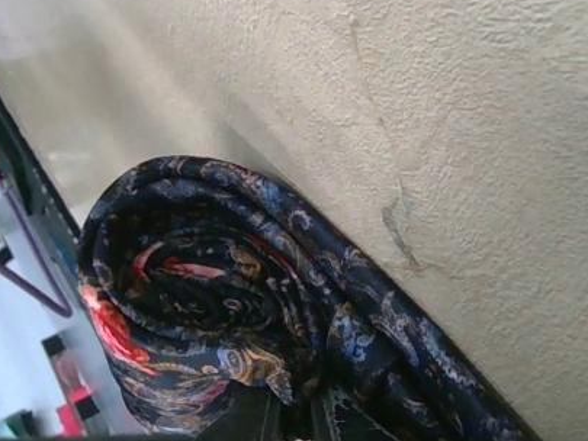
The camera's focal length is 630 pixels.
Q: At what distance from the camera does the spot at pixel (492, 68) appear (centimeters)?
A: 7 centimeters
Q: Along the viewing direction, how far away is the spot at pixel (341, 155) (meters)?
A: 0.11 meters
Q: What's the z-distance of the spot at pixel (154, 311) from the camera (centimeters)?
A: 13 centimeters
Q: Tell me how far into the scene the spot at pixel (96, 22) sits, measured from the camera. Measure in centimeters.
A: 19 centimeters
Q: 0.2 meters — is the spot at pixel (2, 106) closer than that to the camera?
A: no
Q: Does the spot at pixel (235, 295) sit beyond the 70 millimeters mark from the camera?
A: yes
